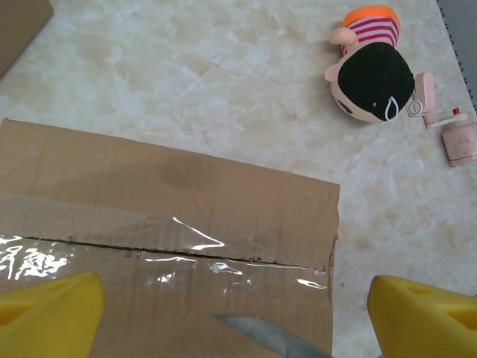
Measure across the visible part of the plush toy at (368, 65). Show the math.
Actual size ≈ 9.8 cm
Endpoints: (325, 76), (401, 57)
Size in the image = √((401 − 325)² + (76 − 57)²) = 78 px
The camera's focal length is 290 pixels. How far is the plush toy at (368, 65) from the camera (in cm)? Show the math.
Distance = focal length × actual size ÷ size in the image = 290 × 9.8 ÷ 78 = 36.4 cm
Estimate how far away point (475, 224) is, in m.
0.505
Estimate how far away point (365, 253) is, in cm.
42.7
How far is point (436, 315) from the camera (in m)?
0.066
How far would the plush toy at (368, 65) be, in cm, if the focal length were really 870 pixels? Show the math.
Distance = focal length × actual size ÷ size in the image = 870 × 9.8 ÷ 78 = 109.3 cm
